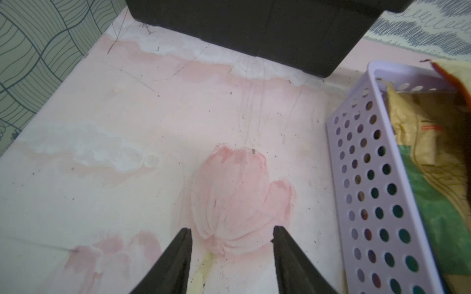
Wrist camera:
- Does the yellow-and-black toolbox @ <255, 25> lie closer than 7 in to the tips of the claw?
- Nope.
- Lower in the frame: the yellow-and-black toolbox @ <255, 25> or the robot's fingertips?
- The robot's fingertips.
